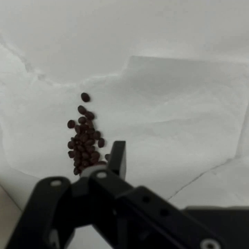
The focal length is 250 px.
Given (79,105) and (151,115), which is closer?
(151,115)

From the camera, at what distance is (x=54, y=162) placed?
33.0 cm

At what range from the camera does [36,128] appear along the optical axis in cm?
31.6

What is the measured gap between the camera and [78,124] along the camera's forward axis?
289mm

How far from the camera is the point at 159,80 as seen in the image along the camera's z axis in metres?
0.231

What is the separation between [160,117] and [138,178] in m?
0.084

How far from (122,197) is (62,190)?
2.7cm

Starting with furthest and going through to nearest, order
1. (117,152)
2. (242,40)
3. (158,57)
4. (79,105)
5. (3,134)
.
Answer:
1. (3,134)
2. (79,105)
3. (158,57)
4. (242,40)
5. (117,152)

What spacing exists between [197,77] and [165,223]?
164mm

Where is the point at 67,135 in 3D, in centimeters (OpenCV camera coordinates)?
(-6.6, 1.3, 30.2)

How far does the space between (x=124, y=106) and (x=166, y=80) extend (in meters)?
0.051

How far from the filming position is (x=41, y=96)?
291mm

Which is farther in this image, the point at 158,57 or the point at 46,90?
the point at 46,90

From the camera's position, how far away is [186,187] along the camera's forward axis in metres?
0.269

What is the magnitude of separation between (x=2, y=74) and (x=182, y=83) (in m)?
0.203

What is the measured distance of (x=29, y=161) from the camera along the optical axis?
0.347 m

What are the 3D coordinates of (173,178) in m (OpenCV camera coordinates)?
(0.054, 0.059, 0.271)

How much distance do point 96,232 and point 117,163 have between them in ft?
0.890

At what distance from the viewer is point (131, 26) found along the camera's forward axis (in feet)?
0.724

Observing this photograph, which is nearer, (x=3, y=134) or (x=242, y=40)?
(x=242, y=40)

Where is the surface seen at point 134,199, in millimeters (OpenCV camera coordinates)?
(4, 27, 91)

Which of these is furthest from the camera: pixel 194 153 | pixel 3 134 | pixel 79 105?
pixel 3 134

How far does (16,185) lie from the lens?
383 mm
